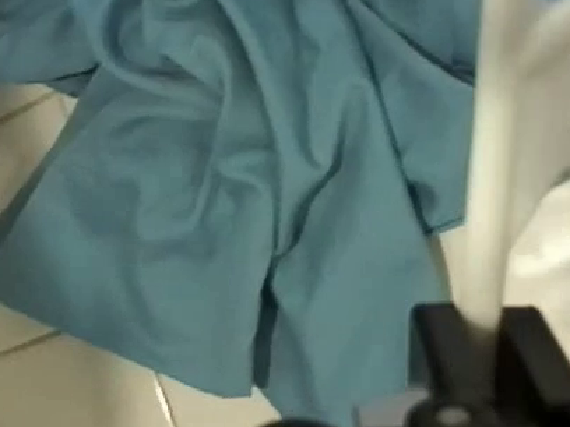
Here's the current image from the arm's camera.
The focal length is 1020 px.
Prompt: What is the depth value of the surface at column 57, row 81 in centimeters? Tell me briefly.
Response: It's roughly 48.5 centimeters from the lens.

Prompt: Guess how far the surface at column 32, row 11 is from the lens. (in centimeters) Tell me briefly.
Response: Around 48.4 centimeters.

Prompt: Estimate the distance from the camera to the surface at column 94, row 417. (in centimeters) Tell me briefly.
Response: About 51.1 centimeters.

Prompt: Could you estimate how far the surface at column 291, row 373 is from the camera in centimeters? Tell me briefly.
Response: About 44.6 centimeters.

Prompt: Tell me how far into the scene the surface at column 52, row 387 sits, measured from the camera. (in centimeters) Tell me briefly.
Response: Looks like 52.1 centimeters.

